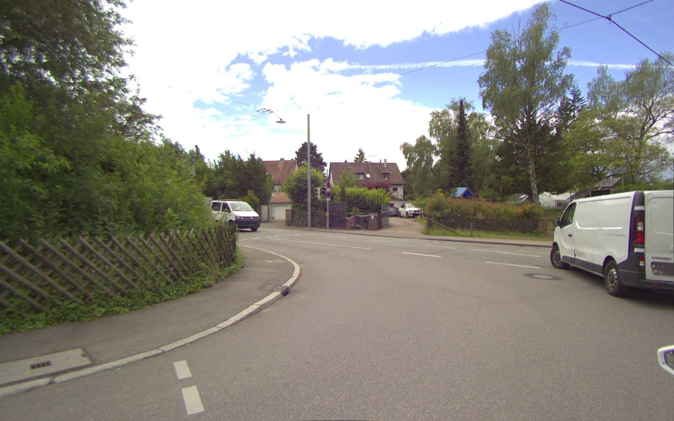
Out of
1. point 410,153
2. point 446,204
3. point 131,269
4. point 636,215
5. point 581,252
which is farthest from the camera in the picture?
point 410,153

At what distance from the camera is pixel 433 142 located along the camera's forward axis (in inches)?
1901

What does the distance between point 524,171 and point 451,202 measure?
10.4m

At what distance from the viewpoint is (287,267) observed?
28.9 feet

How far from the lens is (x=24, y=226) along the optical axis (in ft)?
18.3

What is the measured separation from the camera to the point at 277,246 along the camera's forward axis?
14.0 meters

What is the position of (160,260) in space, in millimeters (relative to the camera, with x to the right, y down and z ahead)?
(-3028, 771, 5858)

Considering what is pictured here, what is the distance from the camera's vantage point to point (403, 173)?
247 feet

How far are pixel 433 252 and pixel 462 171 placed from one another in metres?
36.3

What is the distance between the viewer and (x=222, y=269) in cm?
767

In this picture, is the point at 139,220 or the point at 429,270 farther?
the point at 429,270

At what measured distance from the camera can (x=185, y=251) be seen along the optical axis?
6.86m

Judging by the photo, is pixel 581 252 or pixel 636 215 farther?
pixel 581 252

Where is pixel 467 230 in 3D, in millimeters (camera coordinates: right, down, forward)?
(8139, 1058, 22012)

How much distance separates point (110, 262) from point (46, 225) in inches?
39.0

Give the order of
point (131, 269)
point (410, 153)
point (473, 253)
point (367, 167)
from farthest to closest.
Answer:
point (367, 167), point (410, 153), point (473, 253), point (131, 269)

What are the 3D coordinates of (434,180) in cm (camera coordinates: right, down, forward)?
(1465, -478, 5331)

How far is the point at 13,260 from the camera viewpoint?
15.0 ft

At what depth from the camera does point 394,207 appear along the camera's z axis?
162ft

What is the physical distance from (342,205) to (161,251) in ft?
65.2

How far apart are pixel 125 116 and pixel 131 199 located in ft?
30.2

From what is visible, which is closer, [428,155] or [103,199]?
[103,199]

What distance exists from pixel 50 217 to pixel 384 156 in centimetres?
7067
